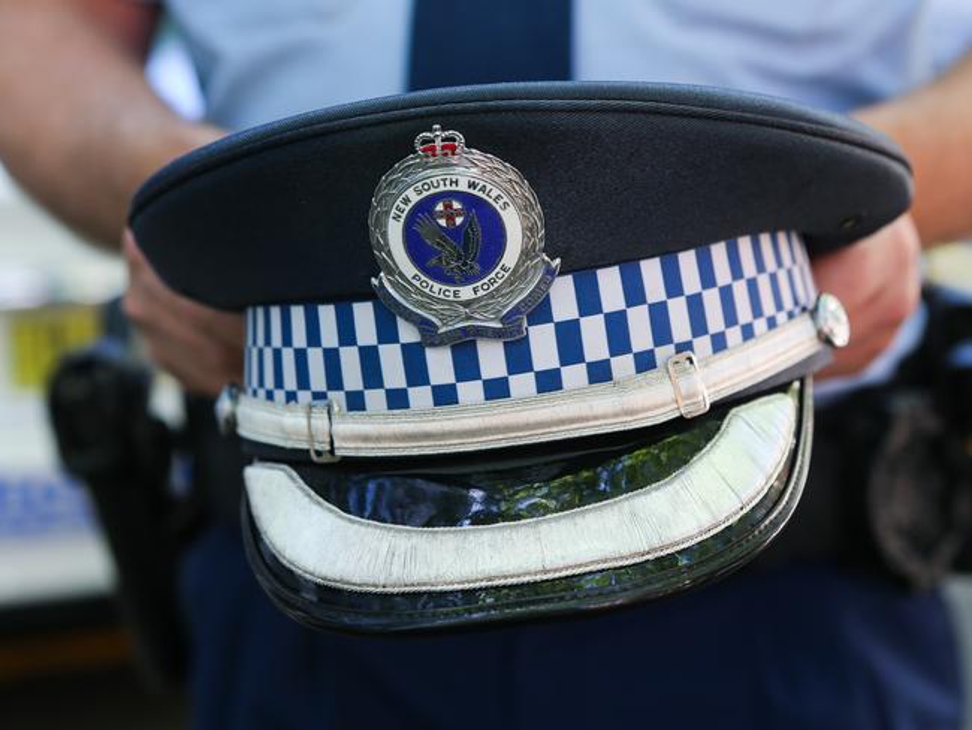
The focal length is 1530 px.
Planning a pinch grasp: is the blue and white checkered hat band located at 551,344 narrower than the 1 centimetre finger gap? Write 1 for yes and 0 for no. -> 0
